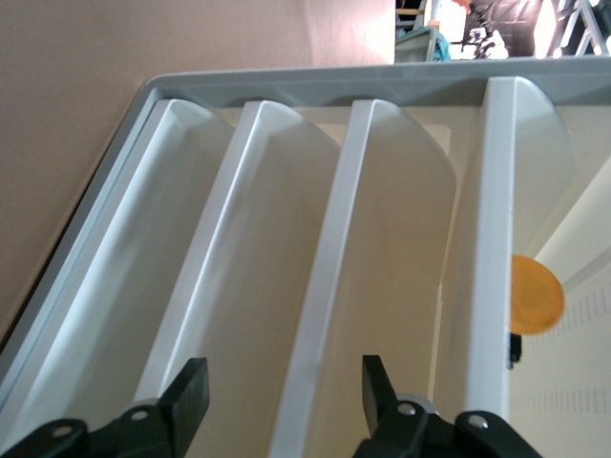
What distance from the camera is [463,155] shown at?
222 millimetres

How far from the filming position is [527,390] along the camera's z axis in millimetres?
265

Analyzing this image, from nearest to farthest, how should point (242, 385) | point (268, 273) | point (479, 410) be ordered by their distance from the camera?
point (479, 410)
point (242, 385)
point (268, 273)

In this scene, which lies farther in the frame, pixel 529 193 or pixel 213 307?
pixel 529 193

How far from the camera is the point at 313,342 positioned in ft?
0.500

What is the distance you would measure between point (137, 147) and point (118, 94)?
0.122ft

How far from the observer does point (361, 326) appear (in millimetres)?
232

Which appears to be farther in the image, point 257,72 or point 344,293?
point 257,72

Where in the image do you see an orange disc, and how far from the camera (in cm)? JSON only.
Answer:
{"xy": [535, 295], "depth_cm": 16.2}

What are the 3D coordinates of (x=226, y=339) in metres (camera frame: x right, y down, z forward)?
(-0.045, 0.059, 0.204)

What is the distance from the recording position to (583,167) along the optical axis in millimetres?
211

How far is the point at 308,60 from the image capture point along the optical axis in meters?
0.540

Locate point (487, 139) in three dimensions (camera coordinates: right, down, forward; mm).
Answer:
(77, -40, 159)

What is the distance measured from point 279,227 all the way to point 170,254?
81 millimetres

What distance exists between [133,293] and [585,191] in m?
0.288

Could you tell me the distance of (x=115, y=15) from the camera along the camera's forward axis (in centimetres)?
22.5

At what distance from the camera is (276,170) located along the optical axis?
239 mm

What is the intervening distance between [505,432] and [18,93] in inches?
9.64
